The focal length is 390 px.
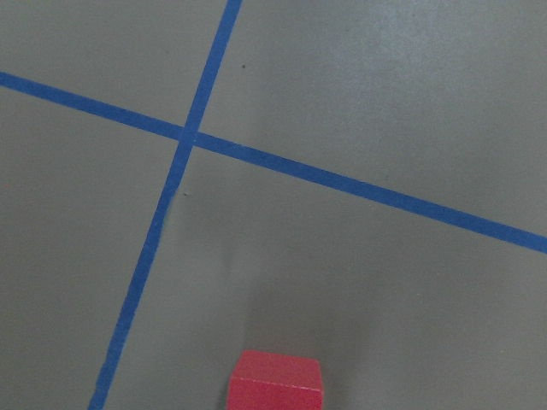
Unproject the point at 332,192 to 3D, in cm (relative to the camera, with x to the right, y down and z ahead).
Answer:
(3.9, -0.7, 26.1)

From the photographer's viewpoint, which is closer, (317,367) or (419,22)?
(317,367)

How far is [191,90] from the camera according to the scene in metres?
0.270

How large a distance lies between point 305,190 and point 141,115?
0.406 ft

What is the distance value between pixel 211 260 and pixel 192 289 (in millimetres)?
23

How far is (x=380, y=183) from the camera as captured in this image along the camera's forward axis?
0.851 ft

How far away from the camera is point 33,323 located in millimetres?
266

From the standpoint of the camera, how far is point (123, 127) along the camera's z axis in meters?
0.271

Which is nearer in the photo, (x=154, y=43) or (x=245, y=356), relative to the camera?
(x=245, y=356)

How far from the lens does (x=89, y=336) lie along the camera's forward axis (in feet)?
0.865

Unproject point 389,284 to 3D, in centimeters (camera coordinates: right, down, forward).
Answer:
(7.5, 5.3, 25.5)

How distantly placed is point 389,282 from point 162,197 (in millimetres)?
160

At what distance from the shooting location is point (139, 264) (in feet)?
0.869

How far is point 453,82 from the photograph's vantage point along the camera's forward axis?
0.260m

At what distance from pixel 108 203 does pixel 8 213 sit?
0.235 feet

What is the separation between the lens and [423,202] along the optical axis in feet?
0.842

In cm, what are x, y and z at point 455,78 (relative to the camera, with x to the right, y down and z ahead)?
(12.0, -8.3, 26.0)

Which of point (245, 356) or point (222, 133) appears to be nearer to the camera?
point (245, 356)

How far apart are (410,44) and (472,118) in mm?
64

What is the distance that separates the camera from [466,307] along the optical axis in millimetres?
252

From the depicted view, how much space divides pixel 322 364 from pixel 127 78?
0.234 m
